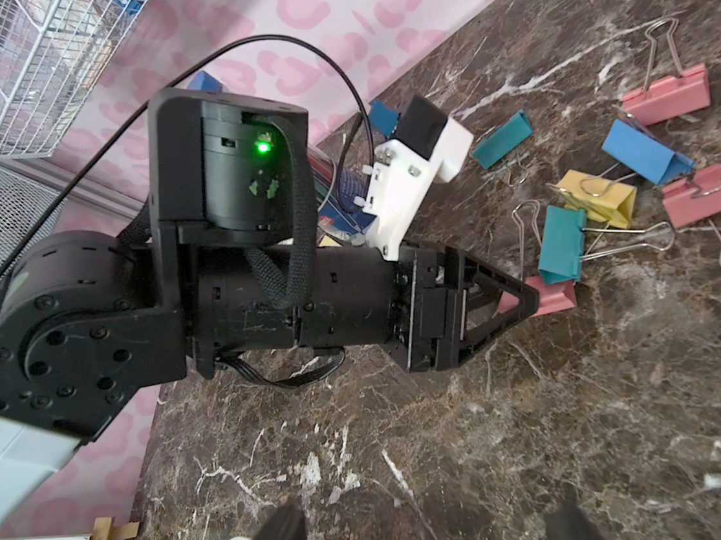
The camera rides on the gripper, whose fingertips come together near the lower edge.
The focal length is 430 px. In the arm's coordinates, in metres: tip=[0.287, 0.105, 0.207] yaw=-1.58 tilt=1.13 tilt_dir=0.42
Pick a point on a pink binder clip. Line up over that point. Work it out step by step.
Pink binder clip: pixel (670, 97)
Where the gripper would land: (674, 537)
Error right in the picture ~ 0.064 m
Error up in the picture ~ 0.235 m
Picture right, in the arm's axes = (cos(yaw), sin(yaw)) = (cos(-1.58), sin(-1.58)) = (-0.009, -1.000)
Picture up, in the arm's axes = (-sin(yaw), cos(yaw)) = (1.000, -0.009)
Move = error right * picture right + error up * picture up = 0.064 * (-0.009, -1.000) + 0.235 * (1.000, -0.009) = (0.234, -0.066) m
Goal = tip + move = (0.287, 0.105) + (0.234, -0.066) = (0.521, 0.039) m
Distance to move = sqrt(0.234**2 + (-0.066)**2) = 0.243 m
Already lined up (within 0.02 m)? 0.243 >= 0.02, so no
